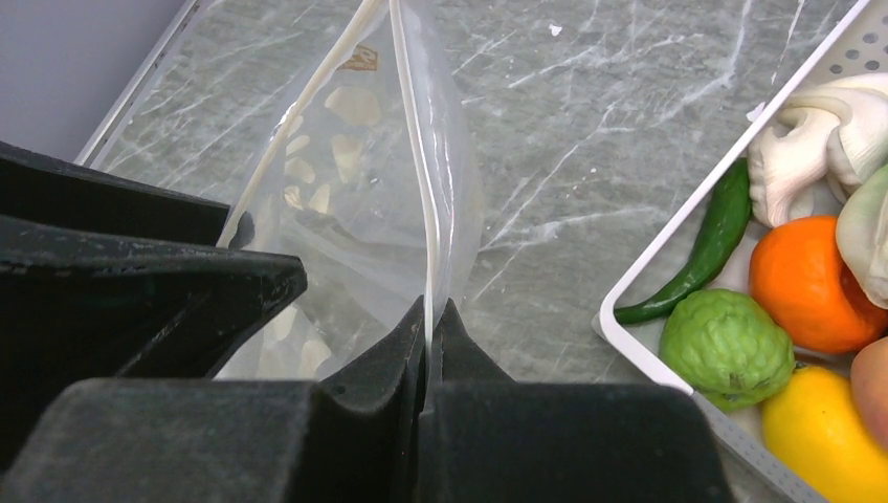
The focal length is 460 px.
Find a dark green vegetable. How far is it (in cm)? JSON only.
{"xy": [712, 246], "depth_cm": 30.6}
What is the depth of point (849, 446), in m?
0.241
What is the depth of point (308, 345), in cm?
34.4
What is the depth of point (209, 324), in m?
0.122
